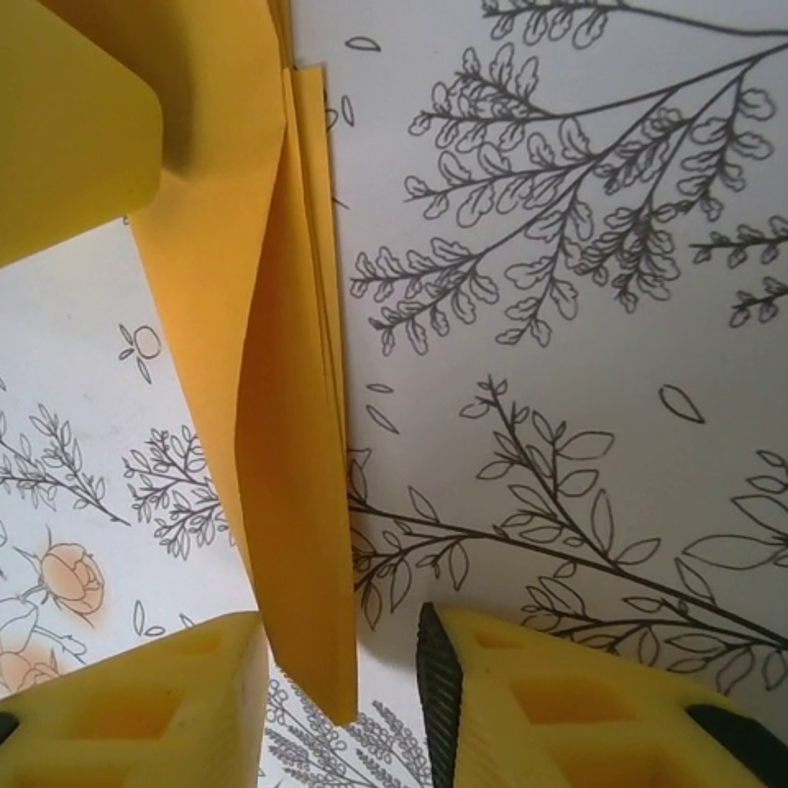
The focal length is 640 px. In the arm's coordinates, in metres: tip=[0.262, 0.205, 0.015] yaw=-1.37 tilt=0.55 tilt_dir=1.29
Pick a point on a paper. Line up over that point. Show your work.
Paper: pixel (288, 444)
Going straight down, the gripper lands at: (357, 629)
Offset right in the picture ≈ -0.011 m
Offset up in the picture ≈ 0.028 m
Picture right, in the arm's axes = (cos(yaw), sin(yaw)) = (cos(-1.37), sin(-1.37)) = (0.199, -0.980)
Picture up, in the arm's axes = (-sin(yaw), cos(yaw)) = (0.980, 0.199)
Move = offset right × picture right + offset up × picture up = -0.011 × (0.199, -0.980) + 0.028 × (0.980, 0.199) = (0.025, 0.016) m
Goal = tip + move = (0.262, 0.205) + (0.025, 0.016) = (0.287, 0.221) m
Length of the move = √(0.025² + 0.016²) = 0.030 m
Lined up already (within 0.02 m)? 0.030 ≥ 0.02, so no
